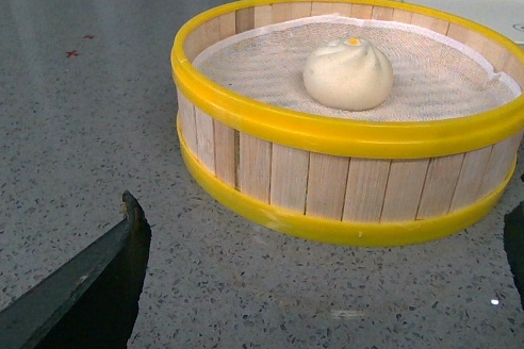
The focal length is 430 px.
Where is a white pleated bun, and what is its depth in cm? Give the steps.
Pixel: (348, 73)
Endpoints: (303, 73), (393, 73)
Apparent size = 393 − 303 = 90 px
Real size ≈ 5.6 cm
Distance from the camera = focal length × real size ÷ apparent size = 430 × 5.6 ÷ 90 = 26.8 cm
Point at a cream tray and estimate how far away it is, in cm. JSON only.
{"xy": [477, 3], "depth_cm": 64.9}
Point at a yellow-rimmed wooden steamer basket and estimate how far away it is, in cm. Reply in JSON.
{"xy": [349, 184], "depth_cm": 18.6}
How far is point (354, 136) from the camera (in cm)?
17.3
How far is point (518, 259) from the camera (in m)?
0.094
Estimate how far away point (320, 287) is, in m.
0.183
